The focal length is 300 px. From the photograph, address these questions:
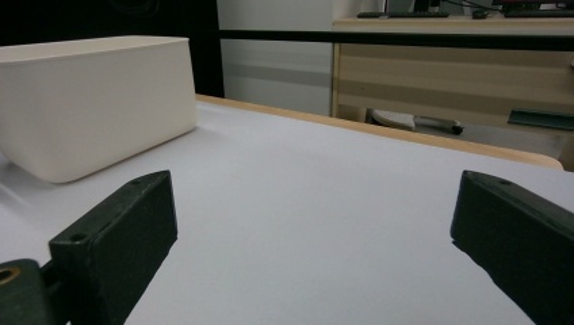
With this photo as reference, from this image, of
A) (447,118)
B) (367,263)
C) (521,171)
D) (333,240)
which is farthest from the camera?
(447,118)

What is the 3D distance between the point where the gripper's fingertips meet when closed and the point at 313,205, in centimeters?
20.6

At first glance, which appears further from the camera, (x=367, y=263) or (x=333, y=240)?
(x=333, y=240)

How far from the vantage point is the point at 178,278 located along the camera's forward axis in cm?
23.2

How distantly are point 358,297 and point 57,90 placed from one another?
365 millimetres

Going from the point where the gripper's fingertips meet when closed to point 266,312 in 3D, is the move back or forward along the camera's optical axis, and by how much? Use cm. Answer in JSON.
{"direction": "forward", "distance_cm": 9.1}

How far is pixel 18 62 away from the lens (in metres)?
0.287

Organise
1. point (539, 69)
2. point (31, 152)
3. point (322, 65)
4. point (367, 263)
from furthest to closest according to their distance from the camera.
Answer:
point (322, 65) > point (539, 69) > point (31, 152) > point (367, 263)

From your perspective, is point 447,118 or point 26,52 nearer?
point 26,52

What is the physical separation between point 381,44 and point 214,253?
40.98 inches

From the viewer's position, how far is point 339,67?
4.984ft

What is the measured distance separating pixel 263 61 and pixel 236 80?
236 millimetres

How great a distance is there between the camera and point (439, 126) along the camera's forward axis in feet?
6.855

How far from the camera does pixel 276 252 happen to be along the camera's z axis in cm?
25.4

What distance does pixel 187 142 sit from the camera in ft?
1.527

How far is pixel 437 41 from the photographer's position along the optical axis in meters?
0.969

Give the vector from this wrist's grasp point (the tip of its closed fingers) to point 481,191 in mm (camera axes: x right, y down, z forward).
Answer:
(44, 1, -33)

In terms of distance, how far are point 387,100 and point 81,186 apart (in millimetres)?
1390

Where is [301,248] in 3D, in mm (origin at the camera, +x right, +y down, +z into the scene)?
(13, 76, 257)

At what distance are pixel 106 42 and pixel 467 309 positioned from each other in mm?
614

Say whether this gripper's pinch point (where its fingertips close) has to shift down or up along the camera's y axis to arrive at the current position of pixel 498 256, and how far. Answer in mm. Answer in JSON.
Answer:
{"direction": "down", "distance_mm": 18}

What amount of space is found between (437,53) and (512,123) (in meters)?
0.438

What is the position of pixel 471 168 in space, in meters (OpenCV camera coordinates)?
(0.235, 0.008, 0.371)

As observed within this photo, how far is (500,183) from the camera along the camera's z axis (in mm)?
81

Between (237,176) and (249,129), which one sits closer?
(237,176)

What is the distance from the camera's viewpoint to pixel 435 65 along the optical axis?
130.7 centimetres

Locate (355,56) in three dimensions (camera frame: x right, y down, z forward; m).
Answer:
(0.342, -0.525, 1.457)
